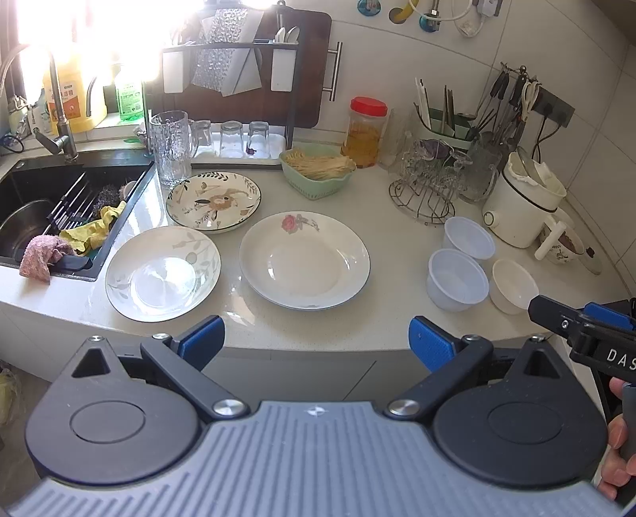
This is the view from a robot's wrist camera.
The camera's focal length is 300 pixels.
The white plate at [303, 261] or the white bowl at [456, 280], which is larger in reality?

white plate

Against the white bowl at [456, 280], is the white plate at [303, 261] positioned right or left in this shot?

left

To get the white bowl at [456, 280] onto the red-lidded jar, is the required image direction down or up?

up

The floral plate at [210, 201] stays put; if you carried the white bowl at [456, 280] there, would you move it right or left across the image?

left

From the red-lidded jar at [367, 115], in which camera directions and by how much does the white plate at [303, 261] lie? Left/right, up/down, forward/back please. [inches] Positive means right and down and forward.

(-5.6, 13.2, -6.6)

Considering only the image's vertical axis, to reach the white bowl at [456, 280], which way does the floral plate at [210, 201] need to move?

down

